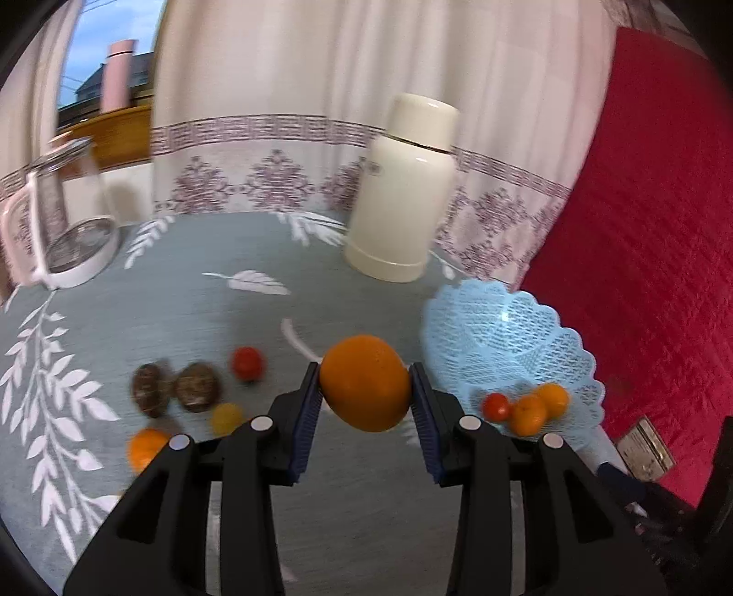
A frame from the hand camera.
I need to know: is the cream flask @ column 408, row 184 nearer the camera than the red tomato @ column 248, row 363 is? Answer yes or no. no
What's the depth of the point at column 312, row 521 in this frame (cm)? 14 centimetres
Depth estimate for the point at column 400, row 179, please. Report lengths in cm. 31 centimetres
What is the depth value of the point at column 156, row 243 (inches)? 13 inches
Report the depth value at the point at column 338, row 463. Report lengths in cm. 18 centimetres
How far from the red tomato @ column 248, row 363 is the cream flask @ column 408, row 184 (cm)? 26 centimetres
